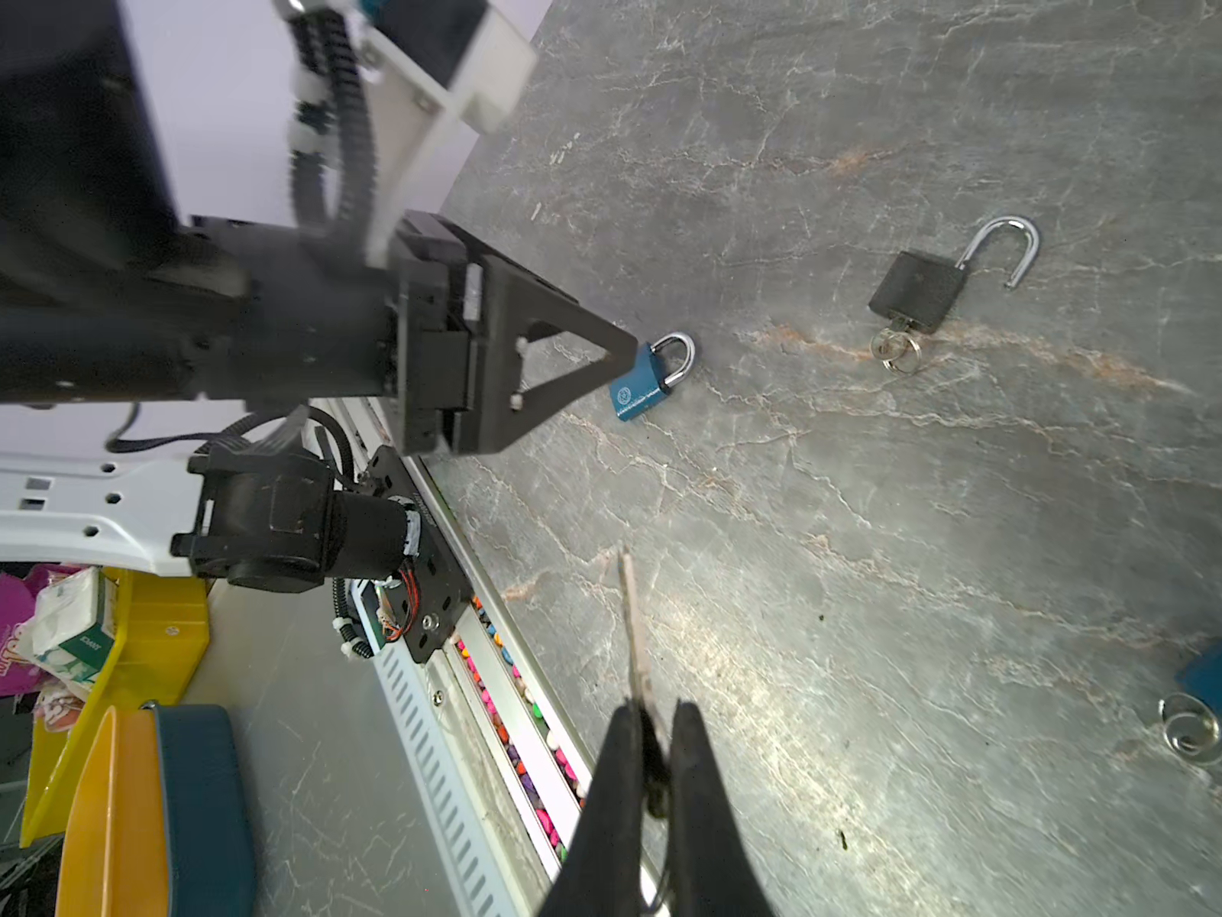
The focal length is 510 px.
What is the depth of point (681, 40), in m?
0.398
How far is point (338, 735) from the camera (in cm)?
43.3
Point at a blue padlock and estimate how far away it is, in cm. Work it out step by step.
Position in the image: (644, 387)
Endpoints: (616, 412), (687, 334)
Span in the image = sqrt((687 - 616)^2 + (412 - 334)^2) = 105 px
Actual span ≈ 6.4 cm
Depth = focal length * actual span / span in the image = 510 * 6.4 / 105 = 31.1 cm
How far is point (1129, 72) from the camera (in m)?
0.224
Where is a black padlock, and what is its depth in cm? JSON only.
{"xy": [919, 288], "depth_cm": 24.2}
